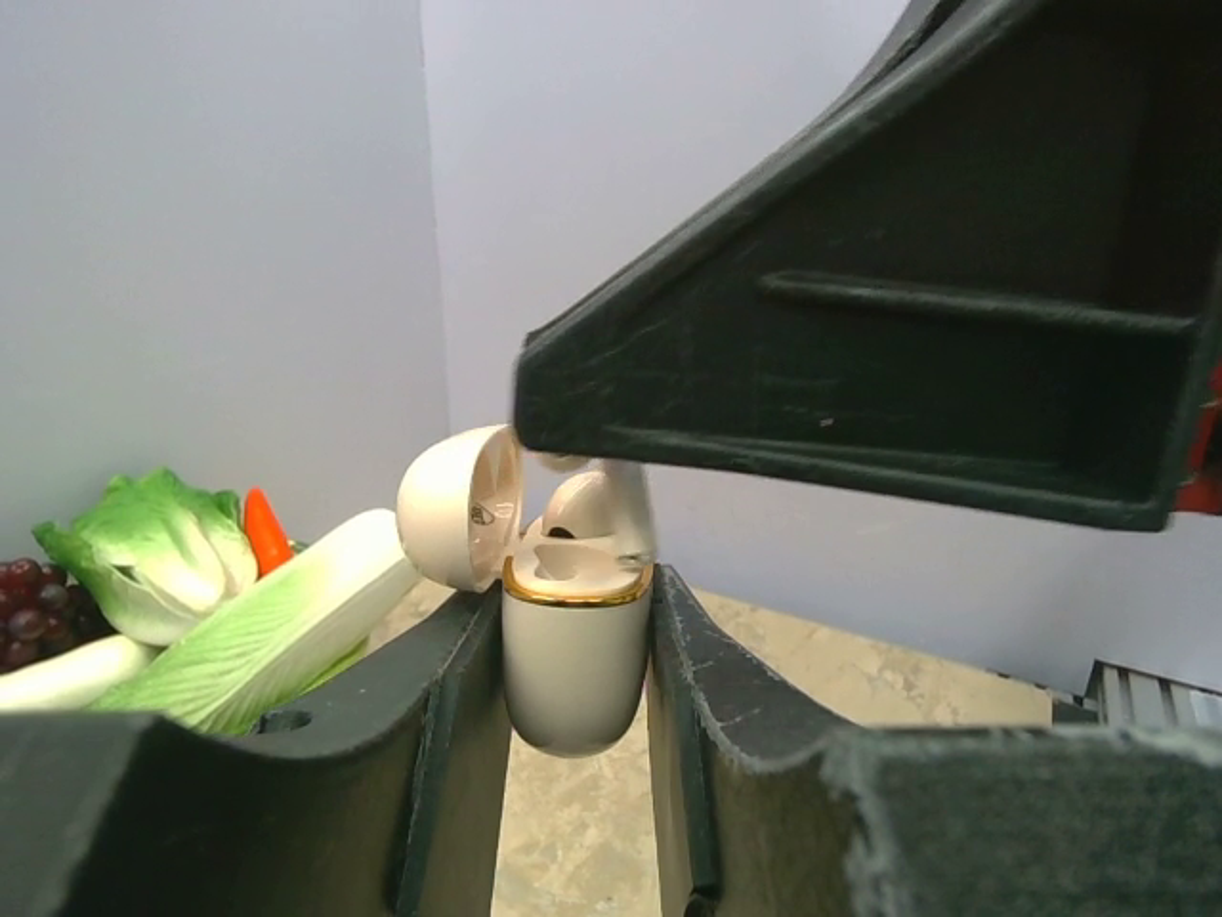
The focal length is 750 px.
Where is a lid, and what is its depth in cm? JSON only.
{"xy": [461, 491], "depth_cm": 10.5}
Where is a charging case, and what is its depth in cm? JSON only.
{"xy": [575, 606], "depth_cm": 10.7}
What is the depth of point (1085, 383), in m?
0.092
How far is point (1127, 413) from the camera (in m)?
0.088
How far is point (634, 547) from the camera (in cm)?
12.3
